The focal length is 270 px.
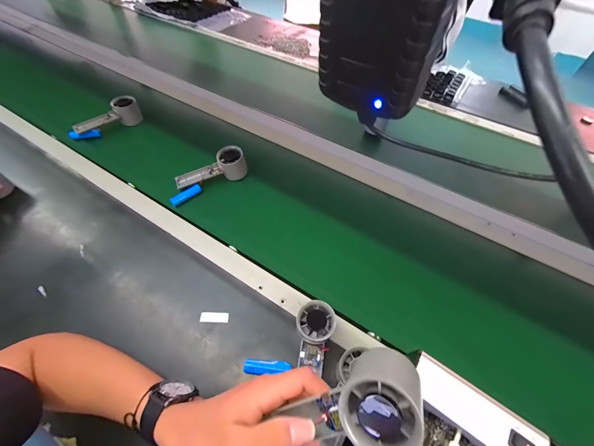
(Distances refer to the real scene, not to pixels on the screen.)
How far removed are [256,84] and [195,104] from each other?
36.02 inches

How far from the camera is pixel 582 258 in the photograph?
52.4cm

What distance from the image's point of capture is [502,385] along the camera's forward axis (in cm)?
61.5

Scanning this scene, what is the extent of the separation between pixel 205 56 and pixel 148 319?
4.438 ft

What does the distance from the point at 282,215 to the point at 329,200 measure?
153mm

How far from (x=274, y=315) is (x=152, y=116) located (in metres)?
0.634

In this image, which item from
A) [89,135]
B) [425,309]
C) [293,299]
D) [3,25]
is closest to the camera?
[293,299]

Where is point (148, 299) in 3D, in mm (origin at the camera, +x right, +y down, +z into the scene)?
(-249, 127, 455)

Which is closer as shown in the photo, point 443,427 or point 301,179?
point 443,427

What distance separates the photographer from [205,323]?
43.6 cm

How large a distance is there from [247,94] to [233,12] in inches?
18.17

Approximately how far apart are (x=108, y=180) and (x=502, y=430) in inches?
29.89

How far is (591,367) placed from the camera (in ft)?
1.650

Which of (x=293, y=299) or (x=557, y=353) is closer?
(x=293, y=299)

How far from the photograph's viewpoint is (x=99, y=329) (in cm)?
45.1

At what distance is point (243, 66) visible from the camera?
55.19 inches

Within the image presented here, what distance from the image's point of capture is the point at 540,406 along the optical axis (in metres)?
0.547

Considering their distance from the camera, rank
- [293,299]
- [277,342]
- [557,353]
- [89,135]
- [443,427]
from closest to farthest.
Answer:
[443,427] < [277,342] < [293,299] < [557,353] < [89,135]

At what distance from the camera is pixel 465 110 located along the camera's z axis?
0.816 m

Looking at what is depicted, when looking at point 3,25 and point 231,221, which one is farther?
point 3,25

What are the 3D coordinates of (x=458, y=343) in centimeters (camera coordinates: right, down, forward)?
(42.2, 31.5, 70.9)

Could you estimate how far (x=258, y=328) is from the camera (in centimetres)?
43.2

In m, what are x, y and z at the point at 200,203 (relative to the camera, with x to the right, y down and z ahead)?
(-0.214, -0.043, 0.603)
